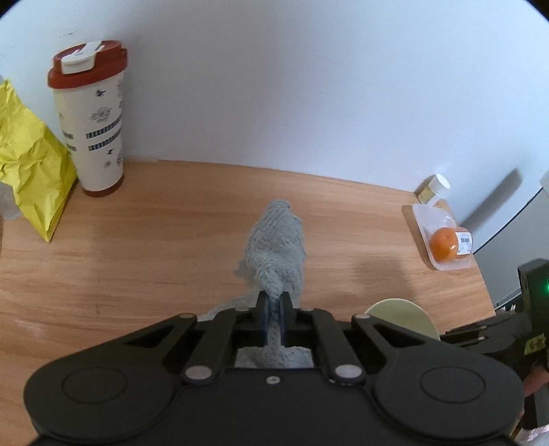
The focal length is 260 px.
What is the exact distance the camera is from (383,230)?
1.281ft

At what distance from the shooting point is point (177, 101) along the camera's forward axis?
10.56 inches

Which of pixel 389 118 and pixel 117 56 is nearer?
pixel 117 56

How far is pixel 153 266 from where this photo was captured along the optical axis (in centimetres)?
25.2

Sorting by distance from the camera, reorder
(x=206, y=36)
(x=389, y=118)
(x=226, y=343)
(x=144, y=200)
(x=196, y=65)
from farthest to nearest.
(x=389, y=118) > (x=144, y=200) > (x=196, y=65) > (x=206, y=36) > (x=226, y=343)

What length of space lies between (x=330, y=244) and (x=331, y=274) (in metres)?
0.046

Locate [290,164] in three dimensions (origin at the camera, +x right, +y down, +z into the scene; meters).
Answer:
(0.022, -0.109, 0.391)

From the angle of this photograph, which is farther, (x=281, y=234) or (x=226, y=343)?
(x=281, y=234)

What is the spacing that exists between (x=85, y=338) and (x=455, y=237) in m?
0.518

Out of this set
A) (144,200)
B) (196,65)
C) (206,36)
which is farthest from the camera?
(144,200)

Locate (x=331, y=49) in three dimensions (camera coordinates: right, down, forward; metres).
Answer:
(0.065, -0.218, 0.240)

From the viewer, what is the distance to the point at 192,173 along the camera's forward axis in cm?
34.2

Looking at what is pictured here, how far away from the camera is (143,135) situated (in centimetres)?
29.6

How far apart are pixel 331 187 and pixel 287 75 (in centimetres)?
19.9

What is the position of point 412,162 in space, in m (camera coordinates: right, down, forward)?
(0.253, -0.134, 0.414)

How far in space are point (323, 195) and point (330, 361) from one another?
1.145 feet

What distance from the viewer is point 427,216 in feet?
1.392

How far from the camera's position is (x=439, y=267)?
362mm

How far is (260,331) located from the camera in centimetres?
9.3

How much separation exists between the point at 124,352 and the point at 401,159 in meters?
0.473

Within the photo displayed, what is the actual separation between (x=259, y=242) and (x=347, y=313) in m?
0.187

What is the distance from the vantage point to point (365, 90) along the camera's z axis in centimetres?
29.0

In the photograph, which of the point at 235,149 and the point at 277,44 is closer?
the point at 277,44
